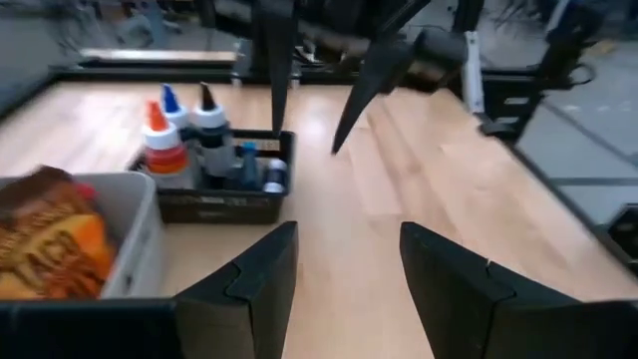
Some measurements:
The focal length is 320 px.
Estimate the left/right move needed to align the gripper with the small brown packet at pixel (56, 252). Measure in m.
0.17m to the left
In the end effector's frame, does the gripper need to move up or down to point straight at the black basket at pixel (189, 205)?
down
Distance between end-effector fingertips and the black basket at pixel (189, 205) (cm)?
23cm
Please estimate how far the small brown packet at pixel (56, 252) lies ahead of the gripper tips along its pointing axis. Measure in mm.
67mm
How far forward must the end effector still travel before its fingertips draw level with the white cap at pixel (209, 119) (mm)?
215mm
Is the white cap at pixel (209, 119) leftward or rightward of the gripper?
left
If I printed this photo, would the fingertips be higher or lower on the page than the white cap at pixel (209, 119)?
lower
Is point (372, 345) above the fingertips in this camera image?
no
